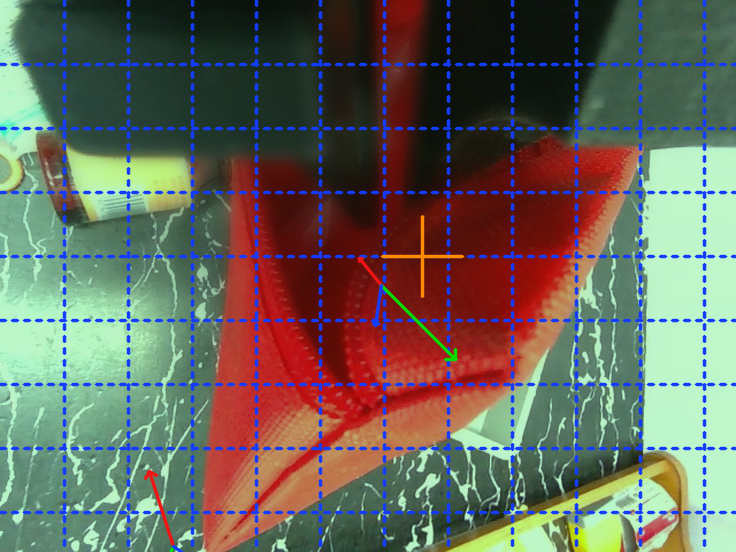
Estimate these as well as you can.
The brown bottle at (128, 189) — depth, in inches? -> 8.2 inches.
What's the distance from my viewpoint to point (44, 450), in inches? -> 8.7 inches.
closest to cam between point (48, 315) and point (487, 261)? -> Point (487, 261).
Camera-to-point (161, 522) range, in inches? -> 9.7 inches.
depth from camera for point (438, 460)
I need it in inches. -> 13.2 inches.
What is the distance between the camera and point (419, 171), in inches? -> 4.0 inches.
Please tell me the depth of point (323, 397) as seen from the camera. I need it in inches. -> 3.3 inches.
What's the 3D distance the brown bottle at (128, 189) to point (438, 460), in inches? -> 10.7 inches.
